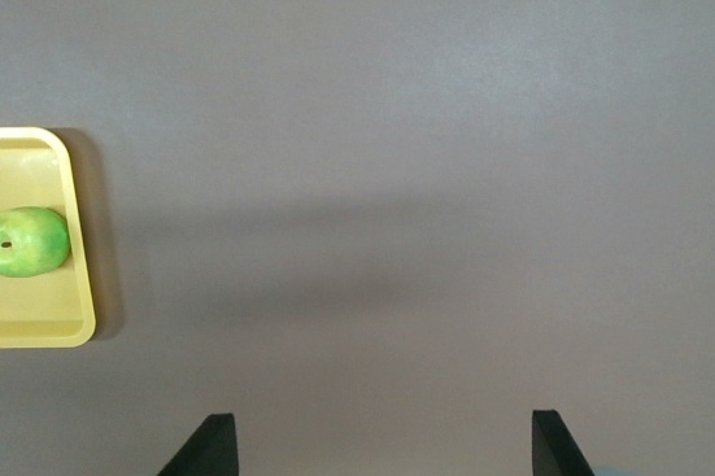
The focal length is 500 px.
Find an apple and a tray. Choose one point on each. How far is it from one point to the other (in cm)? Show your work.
Apple: pixel (30, 243), depth ≈ 54.1 cm
Tray: pixel (53, 328), depth ≈ 61.9 cm
Offset in the image plane ≈ 11.2 cm
Depth offset = 61.9 - 54.1 = 7.8 cm
Distance = √(offset in the image plane² + depth offset²) = √(11.2² + 7.8²) = 13.6 cm
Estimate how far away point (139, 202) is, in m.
0.598
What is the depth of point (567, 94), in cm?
55.9
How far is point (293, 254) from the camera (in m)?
0.607
